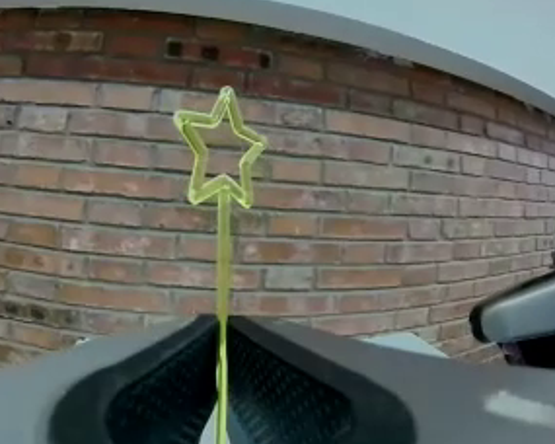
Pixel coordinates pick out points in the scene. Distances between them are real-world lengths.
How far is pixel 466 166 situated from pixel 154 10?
0.872 meters

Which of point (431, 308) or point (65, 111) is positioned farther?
point (431, 308)

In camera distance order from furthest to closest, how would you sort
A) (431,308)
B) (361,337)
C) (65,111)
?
(431,308), (361,337), (65,111)

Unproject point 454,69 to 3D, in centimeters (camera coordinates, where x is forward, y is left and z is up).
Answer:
(64.6, -45.8, 35.9)

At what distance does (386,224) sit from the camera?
2.331ft

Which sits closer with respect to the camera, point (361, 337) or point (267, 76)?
point (267, 76)

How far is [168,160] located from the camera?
1.755 feet

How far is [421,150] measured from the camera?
721mm

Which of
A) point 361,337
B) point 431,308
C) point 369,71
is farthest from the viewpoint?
point 431,308

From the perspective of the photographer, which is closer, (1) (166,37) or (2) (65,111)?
(2) (65,111)

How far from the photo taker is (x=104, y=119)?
0.482 m

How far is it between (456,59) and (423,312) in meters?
0.636

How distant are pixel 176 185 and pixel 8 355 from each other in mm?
563

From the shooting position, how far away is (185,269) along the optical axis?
0.576 m

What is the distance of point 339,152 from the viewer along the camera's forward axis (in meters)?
0.649

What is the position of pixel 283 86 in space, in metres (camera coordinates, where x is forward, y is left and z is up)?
(0.588, -0.020, 0.286)

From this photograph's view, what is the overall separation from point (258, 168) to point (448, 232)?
0.558m

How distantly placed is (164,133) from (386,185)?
0.516 meters

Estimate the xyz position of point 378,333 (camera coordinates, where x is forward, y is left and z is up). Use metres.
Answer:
(0.749, -0.261, -0.286)

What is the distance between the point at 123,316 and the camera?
549 mm

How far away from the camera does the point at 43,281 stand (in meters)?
0.487

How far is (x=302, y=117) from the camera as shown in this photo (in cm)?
61.1

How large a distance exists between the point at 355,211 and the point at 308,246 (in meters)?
0.135
